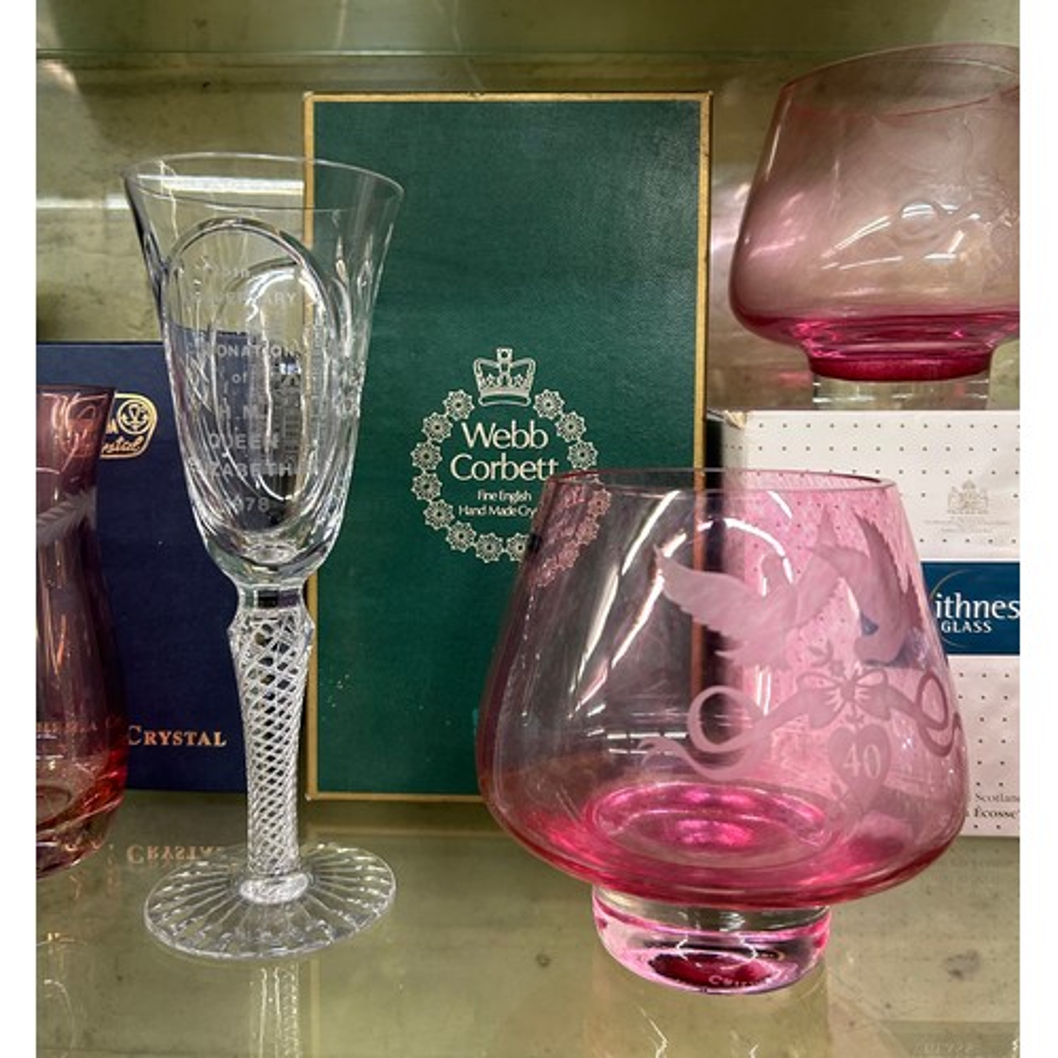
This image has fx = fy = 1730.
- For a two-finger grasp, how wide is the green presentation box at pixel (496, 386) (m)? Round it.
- About 0.11 m across.
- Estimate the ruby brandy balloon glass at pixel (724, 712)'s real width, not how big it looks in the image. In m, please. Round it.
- Something like 0.13 m.
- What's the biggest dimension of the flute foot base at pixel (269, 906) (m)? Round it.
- Roughly 0.07 m.
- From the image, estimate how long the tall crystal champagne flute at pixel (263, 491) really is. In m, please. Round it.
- Estimated 0.23 m.
